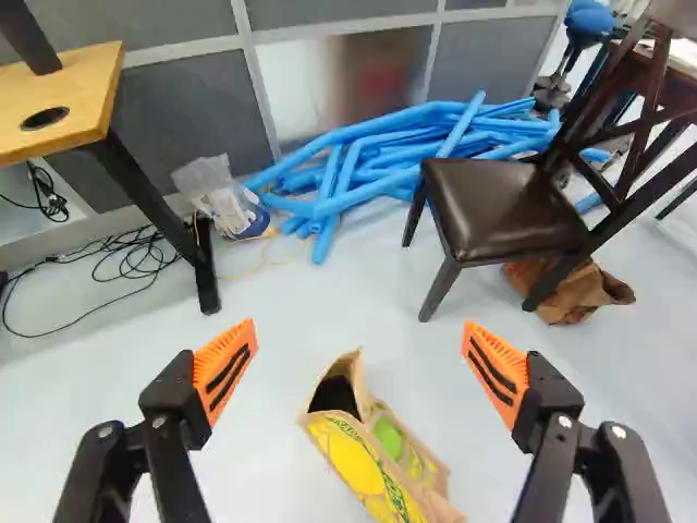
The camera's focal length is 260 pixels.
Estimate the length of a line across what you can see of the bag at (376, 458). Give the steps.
Real span ≈ 21.4 cm
Endpoints: (345, 482), (409, 433)
Span in pixels = √((409 - 345)² + (482 - 433)²) = 81 px
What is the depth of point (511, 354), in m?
0.140
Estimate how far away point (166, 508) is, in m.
0.077
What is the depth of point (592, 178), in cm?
71.8
